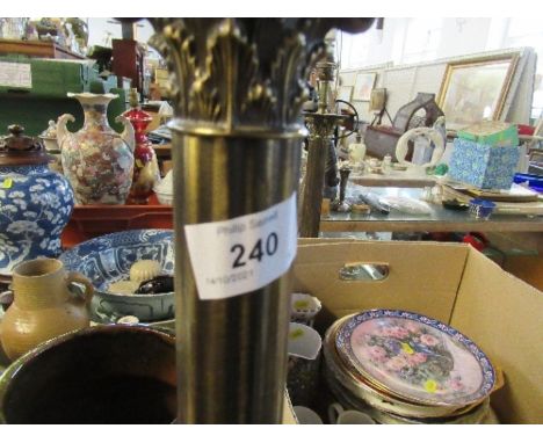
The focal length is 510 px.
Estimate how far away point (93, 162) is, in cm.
78.0
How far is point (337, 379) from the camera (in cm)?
56.1
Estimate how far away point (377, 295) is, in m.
0.71
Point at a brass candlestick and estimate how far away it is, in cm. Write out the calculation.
Location: (229, 186)
Opposite edges: (225, 422), (243, 19)
Span in pixels = sqrt((243 - 225)^2 + (422 - 19)^2) = 403 px
Physical span ≈ 23.9 cm
Distance from the camera = focal length * physical span / span in pixels = 510 * 23.9 / 403 = 30.2 cm
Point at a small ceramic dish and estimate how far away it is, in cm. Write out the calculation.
Location: (415, 358)
Opposite edges: (338, 331), (493, 385)
Span in pixels = sqrt((493 - 338)^2 + (385 - 331)^2) = 164 px
Physical span ≈ 18.8 cm
Distance from the camera = focal length * physical span / span in pixels = 510 * 18.8 / 164 = 58.5 cm
